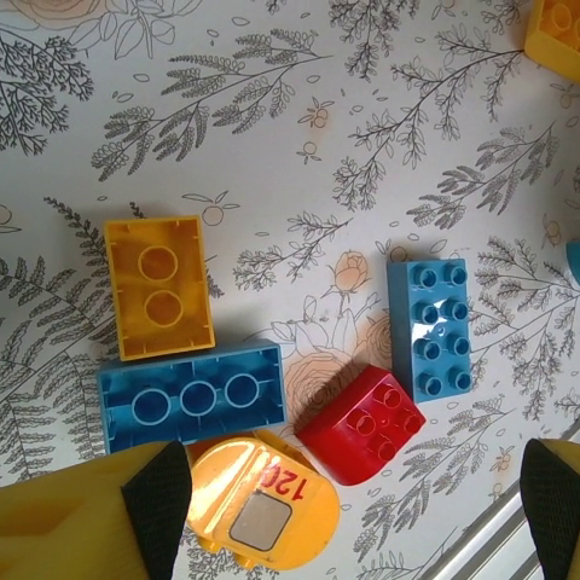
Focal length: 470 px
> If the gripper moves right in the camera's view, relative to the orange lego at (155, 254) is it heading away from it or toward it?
Away from it
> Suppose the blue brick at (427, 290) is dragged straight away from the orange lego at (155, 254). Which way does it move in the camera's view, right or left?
Right
